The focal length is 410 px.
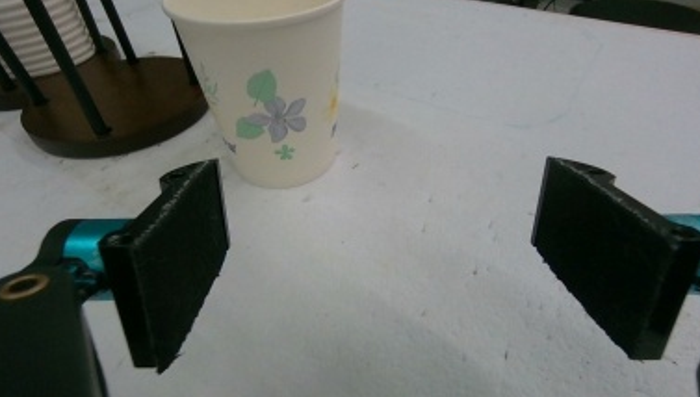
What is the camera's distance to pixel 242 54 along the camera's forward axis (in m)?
0.14

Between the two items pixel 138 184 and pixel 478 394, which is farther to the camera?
pixel 138 184

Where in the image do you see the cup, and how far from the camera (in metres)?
[266, 84], 0.151 metres

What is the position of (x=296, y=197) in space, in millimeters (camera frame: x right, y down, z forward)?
(-25, 0, 186)

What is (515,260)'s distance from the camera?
0.508 ft

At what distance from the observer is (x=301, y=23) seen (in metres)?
0.14

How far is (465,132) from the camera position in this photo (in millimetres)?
222

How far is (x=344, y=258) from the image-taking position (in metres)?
0.16

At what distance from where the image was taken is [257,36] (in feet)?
0.45

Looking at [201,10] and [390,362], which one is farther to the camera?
[201,10]

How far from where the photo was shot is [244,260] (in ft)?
0.52

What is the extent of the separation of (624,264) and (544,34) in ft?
1.02

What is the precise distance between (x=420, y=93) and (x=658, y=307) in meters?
0.21

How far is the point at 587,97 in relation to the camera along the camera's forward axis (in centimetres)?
24.9

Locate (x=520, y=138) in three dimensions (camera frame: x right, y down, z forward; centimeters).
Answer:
(9.2, -3.2, 21.7)

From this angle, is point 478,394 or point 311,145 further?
point 311,145

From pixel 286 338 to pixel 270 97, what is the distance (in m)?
0.09

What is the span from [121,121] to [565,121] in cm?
24.8
